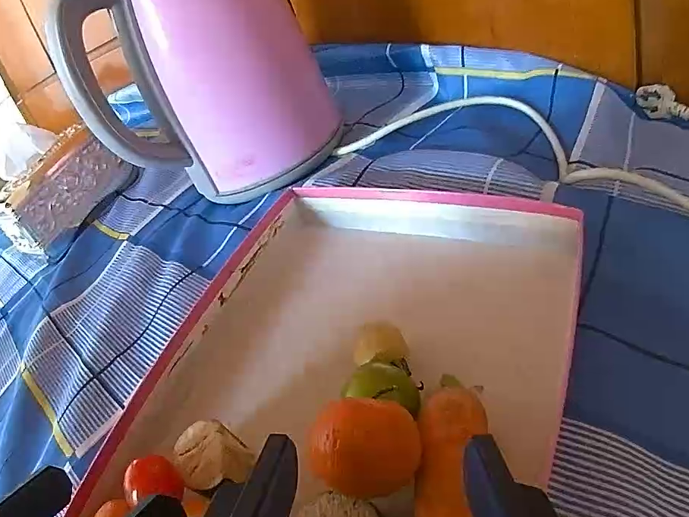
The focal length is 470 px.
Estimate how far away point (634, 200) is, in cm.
23.8
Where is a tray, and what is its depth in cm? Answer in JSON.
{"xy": [475, 275], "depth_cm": 25.0}
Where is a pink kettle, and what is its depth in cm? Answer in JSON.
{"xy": [218, 55], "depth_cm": 28.2}
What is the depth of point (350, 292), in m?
0.264
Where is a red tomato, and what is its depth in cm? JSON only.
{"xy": [151, 474], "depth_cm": 16.5}
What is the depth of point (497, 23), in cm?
36.0
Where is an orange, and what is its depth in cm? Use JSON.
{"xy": [366, 449], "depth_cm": 14.9}
